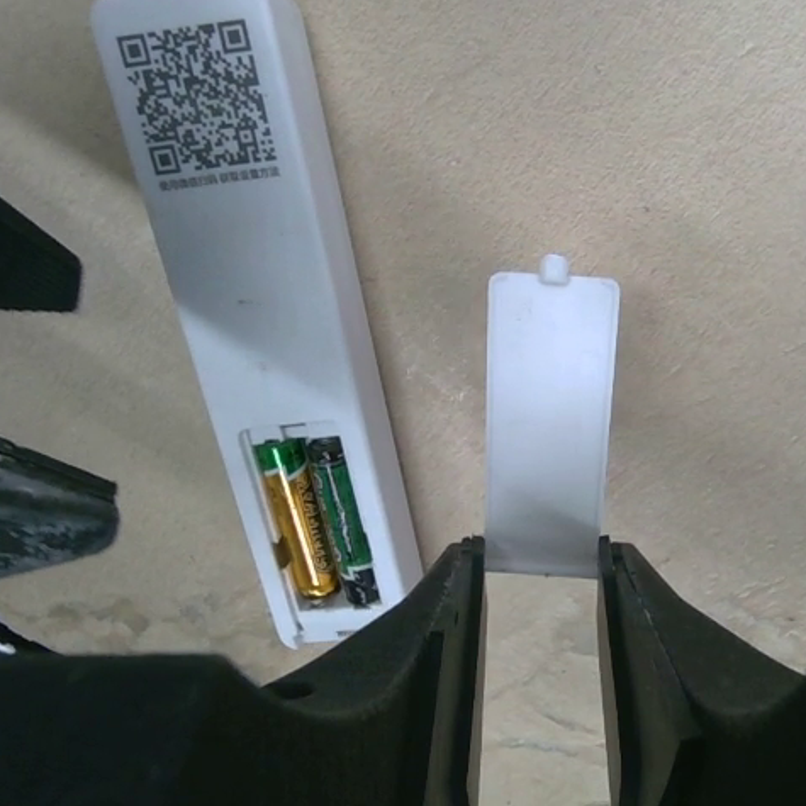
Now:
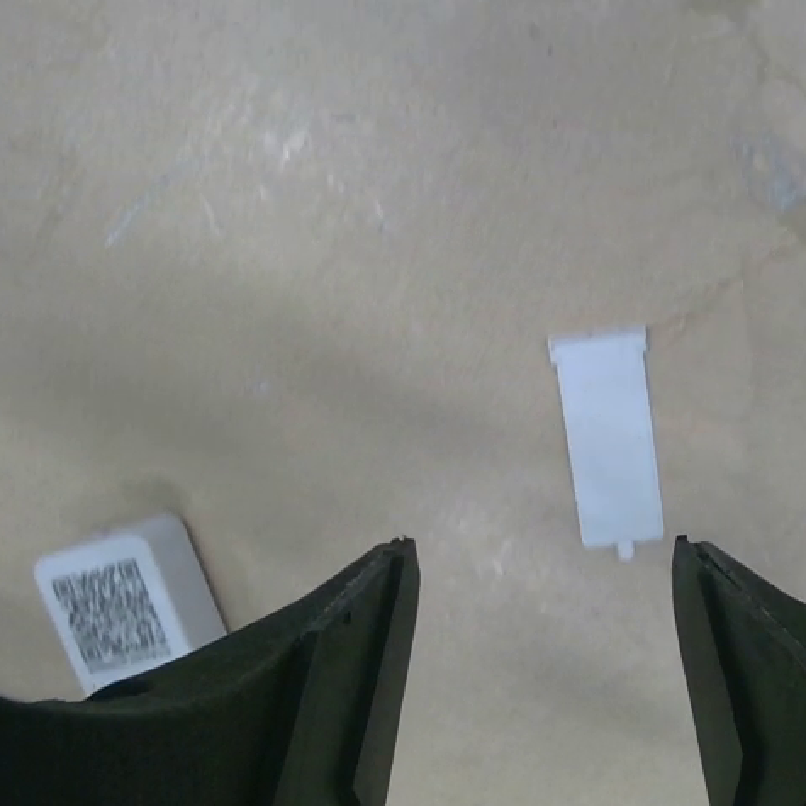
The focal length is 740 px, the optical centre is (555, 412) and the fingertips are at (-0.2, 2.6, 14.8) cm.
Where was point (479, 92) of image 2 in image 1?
out of view
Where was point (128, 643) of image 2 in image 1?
[219, 153]
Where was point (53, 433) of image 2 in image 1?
out of view
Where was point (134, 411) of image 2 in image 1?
out of view
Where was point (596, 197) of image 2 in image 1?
out of view
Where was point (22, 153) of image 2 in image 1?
out of view
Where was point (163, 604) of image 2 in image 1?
[279, 97]
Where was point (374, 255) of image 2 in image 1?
out of view
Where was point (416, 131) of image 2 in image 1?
out of view
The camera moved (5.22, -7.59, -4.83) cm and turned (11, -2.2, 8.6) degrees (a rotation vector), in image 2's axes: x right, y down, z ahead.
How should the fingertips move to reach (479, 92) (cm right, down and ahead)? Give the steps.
Match in image 1: out of view, so can't triangulate
Depth by eye ≈ 19.1 cm
Right of the camera = (x - centre x) * depth / focal length = (479 - 555) * 19.1 / 740 = -2.0 cm
Down from the camera = (y - centre y) * depth / focal length = (92 - 412) * 19.1 / 740 = -8.3 cm
Offset = (right, down, depth) - fingertips = (-2.0, -8.3, 19.1) - (-0.2, 2.6, 14.8) = (-1.8, -10.9, 4.3) cm
Would the fingertips close on that exact spot? no
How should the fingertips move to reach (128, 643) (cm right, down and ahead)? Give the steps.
Match in image 1: (219, 153)
Lens distortion: small
Without the rotation = (219, 153) rotated by (-11, 2.2, -8.6) degrees = (243, 354)
Shift in y = 354 - 643 = -289 px
Pixels from centre = 354 - 412 = -58 px
Depth = (focal length * move down - pixels from centre * move ahead) / shift = (740 * (-7.59) - (-58) * (-4.83)) / (-289) = (-5616.6 - 280.14) / (-289) = -5896.74 / (-289) = 20.4 cm
Right of the camera ≈ -11.9 cm
Down from the camera ≈ 6.5 cm
Offset = (right, down, depth) - fingertips = (-11.9, 6.5, 20.4) - (-0.2, 2.6, 14.8) = (-11.7, 3.9, 5.6) cm
Would the fingertips close on that exact spot? no
